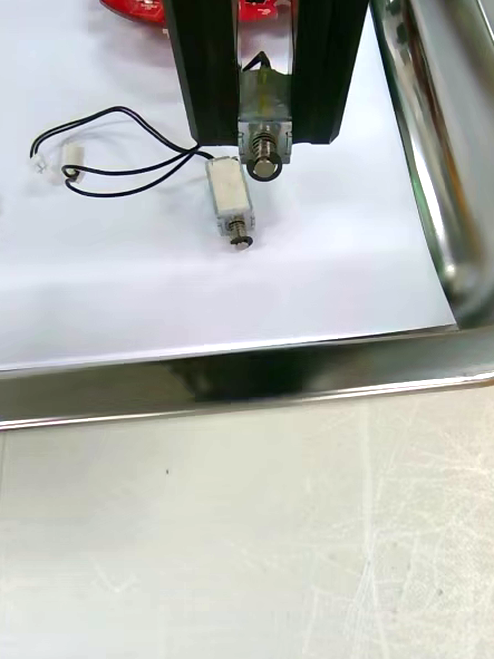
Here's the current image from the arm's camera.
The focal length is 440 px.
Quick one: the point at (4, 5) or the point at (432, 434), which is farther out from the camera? The point at (4, 5), I'd say.
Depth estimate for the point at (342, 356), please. 9.0 cm, roughly.
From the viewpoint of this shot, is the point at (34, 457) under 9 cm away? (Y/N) N
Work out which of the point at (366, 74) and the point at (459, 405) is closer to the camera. The point at (459, 405) is closest.
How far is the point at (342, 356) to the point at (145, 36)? 15.3 cm or so.
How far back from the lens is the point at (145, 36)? Maybe 16.8 cm.
